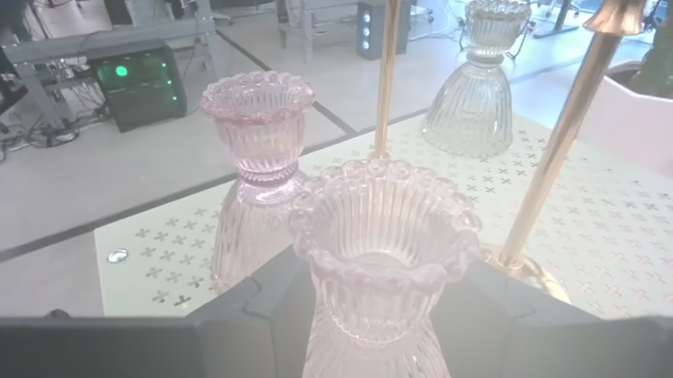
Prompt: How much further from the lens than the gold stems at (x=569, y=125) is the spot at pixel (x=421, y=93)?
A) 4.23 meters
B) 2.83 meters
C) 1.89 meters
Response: B

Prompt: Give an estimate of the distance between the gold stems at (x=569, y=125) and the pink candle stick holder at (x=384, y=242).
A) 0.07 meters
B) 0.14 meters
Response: A

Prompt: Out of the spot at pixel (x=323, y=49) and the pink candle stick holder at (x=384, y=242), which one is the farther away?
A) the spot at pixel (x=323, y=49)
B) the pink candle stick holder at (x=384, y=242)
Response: A

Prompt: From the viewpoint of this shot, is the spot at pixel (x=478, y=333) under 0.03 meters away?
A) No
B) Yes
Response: A

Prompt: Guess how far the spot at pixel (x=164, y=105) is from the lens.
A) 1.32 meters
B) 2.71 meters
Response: B

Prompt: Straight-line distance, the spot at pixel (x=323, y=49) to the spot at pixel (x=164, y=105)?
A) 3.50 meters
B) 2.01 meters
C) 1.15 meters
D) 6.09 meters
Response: B

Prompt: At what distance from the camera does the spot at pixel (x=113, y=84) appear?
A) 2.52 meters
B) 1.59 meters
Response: A

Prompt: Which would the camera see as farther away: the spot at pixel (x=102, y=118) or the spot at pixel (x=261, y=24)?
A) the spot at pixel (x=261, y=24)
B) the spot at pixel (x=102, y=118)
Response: A

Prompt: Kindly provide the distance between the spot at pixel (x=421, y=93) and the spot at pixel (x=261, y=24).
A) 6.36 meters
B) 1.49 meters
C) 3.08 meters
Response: C

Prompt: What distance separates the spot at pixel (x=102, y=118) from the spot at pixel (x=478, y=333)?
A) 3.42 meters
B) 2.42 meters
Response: A

